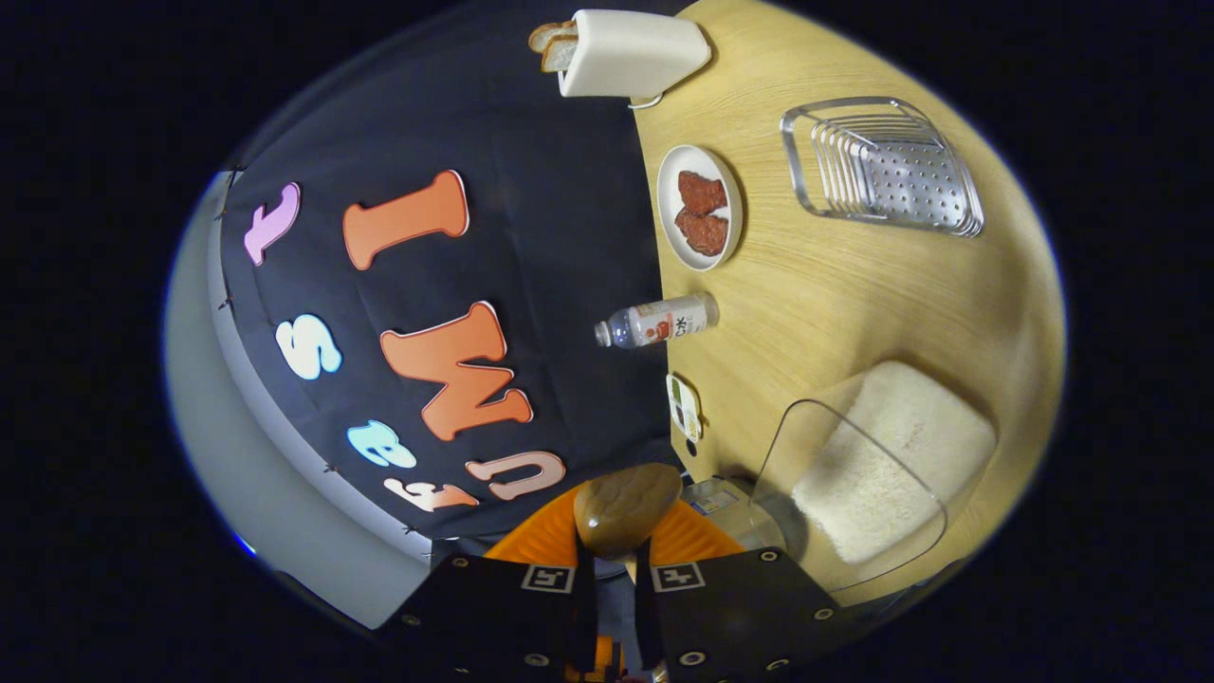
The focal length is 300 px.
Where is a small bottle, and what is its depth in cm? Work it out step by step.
Location: (658, 322)
Endpoints: (596, 335), (718, 310)
Apparent size = √((718 - 596)² + (335 - 310)²) = 125 px
Actual size ≈ 18.9 cm
Depth = focal length · actual size / apparent size = 300 · 18.9 / 125 = 45.4 cm
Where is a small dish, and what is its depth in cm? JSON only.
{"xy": [684, 407], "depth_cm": 68.4}
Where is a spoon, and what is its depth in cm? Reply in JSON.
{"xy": [627, 507], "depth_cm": 8.8}
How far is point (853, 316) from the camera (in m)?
0.203
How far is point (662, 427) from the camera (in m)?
0.925
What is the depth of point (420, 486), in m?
0.759
